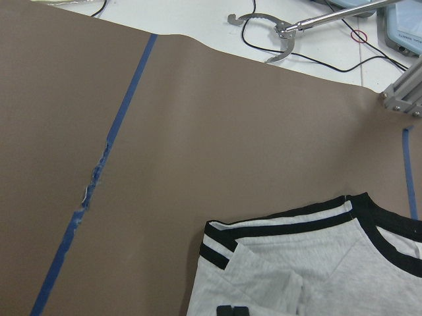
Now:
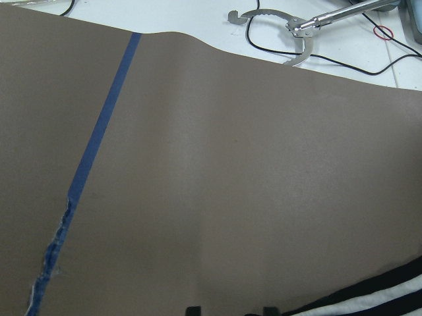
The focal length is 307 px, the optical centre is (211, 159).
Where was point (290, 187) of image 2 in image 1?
[251, 145]
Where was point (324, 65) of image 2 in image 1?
[302, 62]
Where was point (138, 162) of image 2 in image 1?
[151, 123]
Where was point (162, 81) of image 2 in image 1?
[170, 69]
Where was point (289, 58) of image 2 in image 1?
[274, 55]
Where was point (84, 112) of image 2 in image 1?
[117, 88]
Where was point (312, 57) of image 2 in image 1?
[293, 55]
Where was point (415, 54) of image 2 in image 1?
[383, 56]
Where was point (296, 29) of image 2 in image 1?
[282, 31]
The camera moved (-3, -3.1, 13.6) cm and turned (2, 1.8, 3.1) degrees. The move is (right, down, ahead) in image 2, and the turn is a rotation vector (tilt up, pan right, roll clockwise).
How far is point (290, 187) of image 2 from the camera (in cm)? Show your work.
In image 1: (251, 145)
Lens distortion: small
With the camera's turn undone = (251, 145) rotated by (-2, -1.8, -3.1) degrees = (241, 154)
Shift in x = 241 - 290 = -49 px
Pixels from centre = 241 - 211 = 30 px
Depth = (focal length * move right - pixels from centre * move ahead) / shift = (307 * (-3) - 30 * 13.6) / (-49) = (-921 - 408) / (-49) = -1329 / (-49) = 27.1 cm
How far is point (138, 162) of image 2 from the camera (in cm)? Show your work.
In image 1: (151, 123)
Lens distortion: small
With the camera's turn undone = (151, 123) rotated by (-2, -1.8, -3.1) degrees = (140, 137)
Shift in y = 137 - 162 = -25 px
Pixels from centre = 137 - 159 = -22 px
Depth = (focal length * move down - pixels from centre * move ahead) / shift = (307 * (-3.1) - (-22) * 13.6) / (-25) = (-951.7 - (-299.2)) / (-25) = -652.5 / (-25) = 26.1 cm
